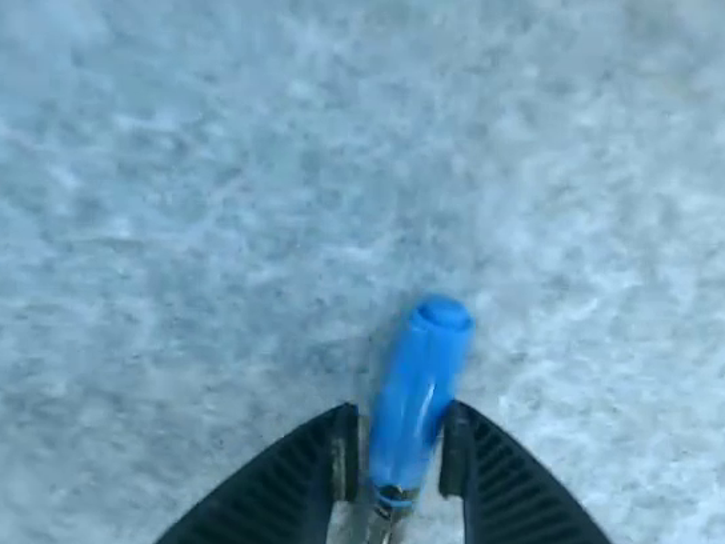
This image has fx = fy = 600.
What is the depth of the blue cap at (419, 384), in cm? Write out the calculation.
Actual size ≈ 4.1 cm
Opposite edges: (385, 486), (449, 299)
Apparent size = √((449 - 385)² + (486 - 299)²) = 198 px
Depth = focal length · actual size / apparent size = 600 · 4.1 / 198 = 12.4 cm
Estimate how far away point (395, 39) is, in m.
0.10
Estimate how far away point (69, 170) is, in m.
0.11
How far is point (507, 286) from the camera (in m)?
0.12
